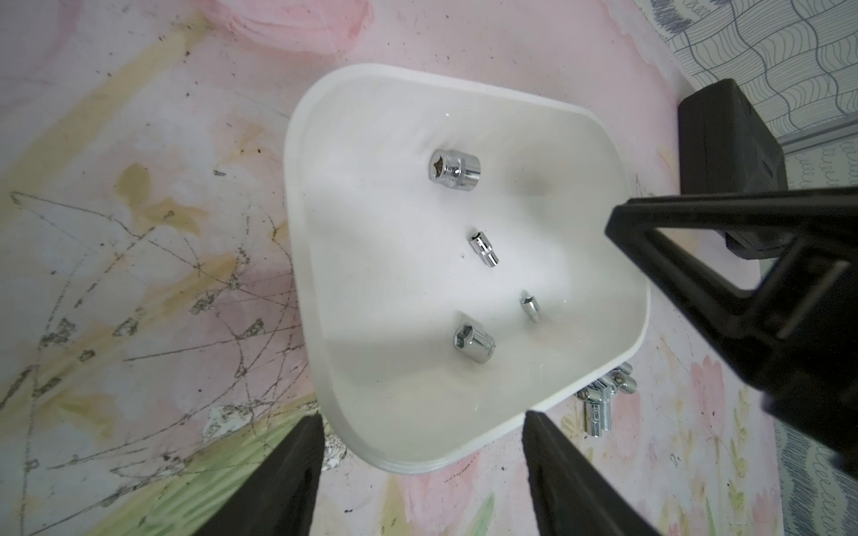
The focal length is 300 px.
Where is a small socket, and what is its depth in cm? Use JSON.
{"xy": [481, 244], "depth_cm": 22.7}
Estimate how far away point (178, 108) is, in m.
0.152
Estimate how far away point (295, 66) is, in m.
0.183
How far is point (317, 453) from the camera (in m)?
0.091
